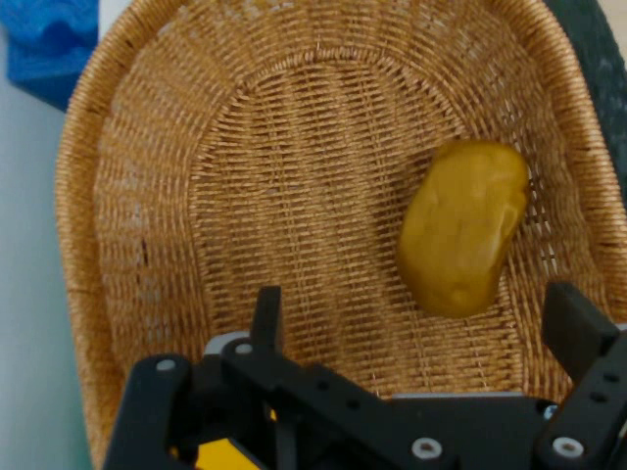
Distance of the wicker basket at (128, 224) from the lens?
Somewhere near 339 mm.
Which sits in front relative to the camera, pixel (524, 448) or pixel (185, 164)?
Pixel (524, 448) is closer.
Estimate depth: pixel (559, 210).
The camera is 300 mm from pixel (559, 210).
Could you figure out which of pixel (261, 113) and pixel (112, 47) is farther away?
Pixel (261, 113) is further away.
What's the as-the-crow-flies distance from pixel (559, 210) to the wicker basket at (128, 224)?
Looks like 233 mm.
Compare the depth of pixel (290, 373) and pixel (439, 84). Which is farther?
I think pixel (439, 84).
